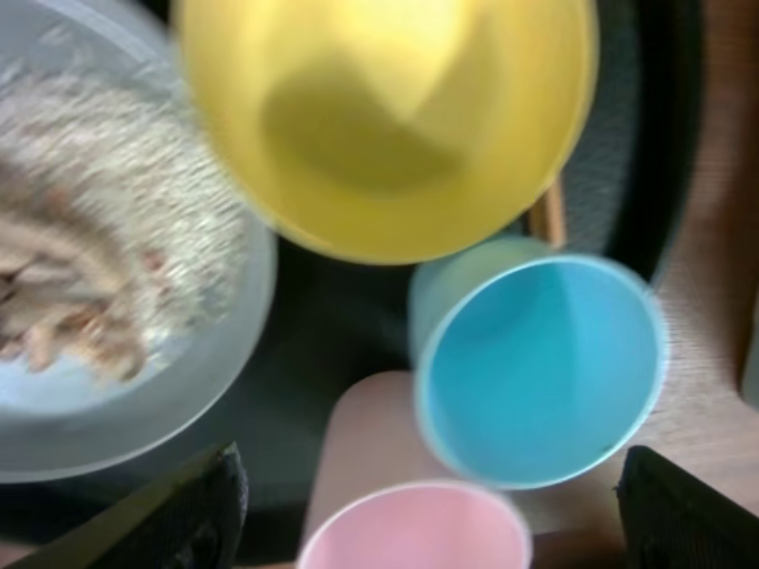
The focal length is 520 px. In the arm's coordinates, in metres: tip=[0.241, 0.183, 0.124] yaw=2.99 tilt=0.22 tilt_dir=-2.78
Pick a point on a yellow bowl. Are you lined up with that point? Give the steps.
Yellow bowl: at (392, 109)
Spot straight below the gripper: (369, 268)
Offset right in the image ≈ 0.009 m
Offset up in the image ≈ 0.064 m
Image right, in the arm's axes = (cos(yaw), sin(yaw)) = (cos(2.99), sin(2.99)) = (-0.989, 0.151)
Image up, in the arm's axes = (-sin(yaw), cos(yaw)) = (-0.151, -0.989)
Move = offset right · image right + offset up · image up = 0.009 · (-0.989, 0.151) + 0.064 · (-0.151, -0.989) = (-0.019, -0.062) m
Goal = tip + move = (0.241, 0.183) + (-0.019, -0.062) = (0.222, 0.121) m
Length of the move = √((-0.019)² + (-0.062)²) = 0.065 m
Lined up (within 0.02 m)? 0.065 ≥ 0.02, so no
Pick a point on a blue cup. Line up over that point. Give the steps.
Blue cup: at (539, 337)
Spot straight below the gripper: (369, 268)
Offset right in the image ≈ 0.068 m
Offset up in the image ≈ -0.026 m
Image right, in the arm's axes = (cos(yaw), sin(yaw)) = (cos(2.99), sin(2.99)) = (-0.989, 0.151)
Image up, in the arm's axes = (-sin(yaw), cos(yaw)) = (-0.151, -0.989)
Move = offset right · image right + offset up · image up = 0.068 · (-0.989, 0.151) + (-0.026) · (-0.151, -0.989) = (-0.063, 0.036) m
Goal = tip + move = (0.241, 0.183) + (-0.063, 0.036) = (0.178, 0.219) m
Length of the move = √((-0.063)² + 0.036²) = 0.073 m
Already lined up (within 0.02 m)? 0.073 ≥ 0.02, so no
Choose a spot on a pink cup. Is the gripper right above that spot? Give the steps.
Pink cup: at (399, 516)
Spot straight below the gripper: (369, 268)
Offset right in the image ≈ 0.006 m
Offset up in the image ≈ -0.099 m
Image right, in the arm's axes = (cos(yaw), sin(yaw)) = (cos(2.99), sin(2.99)) = (-0.989, 0.151)
Image up, in the arm's axes = (-sin(yaw), cos(yaw)) = (-0.151, -0.989)
Move = offset right · image right + offset up · image up = 0.006 · (-0.989, 0.151) + (-0.099) · (-0.151, -0.989) = (0.009, 0.099) m
Goal = tip + move = (0.241, 0.183) + (0.009, 0.099) = (0.250, 0.282) m
Length of the move = √(0.009² + 0.099²) = 0.099 m
Lined up (within 0.02 m)? 0.099 ≥ 0.02, so no
